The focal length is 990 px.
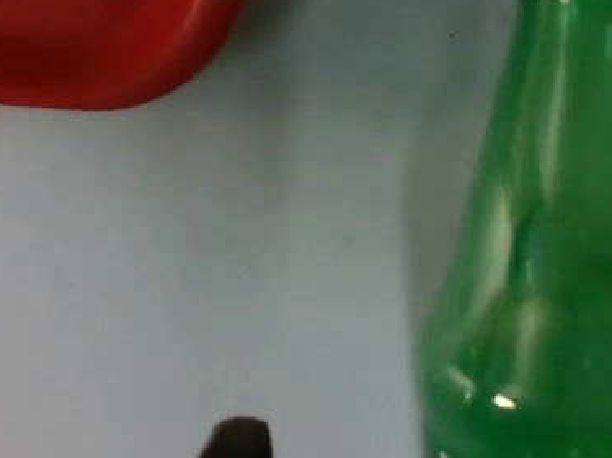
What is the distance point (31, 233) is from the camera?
0.19 m

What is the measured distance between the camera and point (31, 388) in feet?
0.66

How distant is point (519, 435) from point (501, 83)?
6.5 centimetres

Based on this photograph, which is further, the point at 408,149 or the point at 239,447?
the point at 408,149

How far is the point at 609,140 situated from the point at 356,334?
60mm

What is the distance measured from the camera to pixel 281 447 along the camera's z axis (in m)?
0.20

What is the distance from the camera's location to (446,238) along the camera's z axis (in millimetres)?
185

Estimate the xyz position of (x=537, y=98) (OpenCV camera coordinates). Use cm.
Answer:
(3.9, -2.2, 16.8)

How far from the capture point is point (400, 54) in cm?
17.8

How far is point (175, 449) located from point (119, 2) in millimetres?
88

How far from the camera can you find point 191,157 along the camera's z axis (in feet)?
0.61

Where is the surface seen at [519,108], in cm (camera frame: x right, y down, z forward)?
(3.7, -2.1, 17.1)

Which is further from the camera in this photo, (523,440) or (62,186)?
(62,186)

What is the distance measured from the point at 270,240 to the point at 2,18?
0.206ft

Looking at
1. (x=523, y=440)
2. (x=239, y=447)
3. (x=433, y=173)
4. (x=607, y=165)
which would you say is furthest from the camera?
(x=433, y=173)

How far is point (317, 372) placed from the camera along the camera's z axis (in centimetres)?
19.3

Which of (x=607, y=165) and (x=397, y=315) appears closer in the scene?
(x=607, y=165)

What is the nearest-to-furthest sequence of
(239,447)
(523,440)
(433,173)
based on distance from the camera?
(239,447)
(523,440)
(433,173)

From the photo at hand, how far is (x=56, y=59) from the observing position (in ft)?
0.59

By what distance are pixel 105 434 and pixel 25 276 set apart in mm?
36

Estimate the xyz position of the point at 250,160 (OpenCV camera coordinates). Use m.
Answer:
(-0.010, -0.013, 0.185)

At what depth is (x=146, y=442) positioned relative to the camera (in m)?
0.20

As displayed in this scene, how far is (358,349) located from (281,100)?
0.05 meters
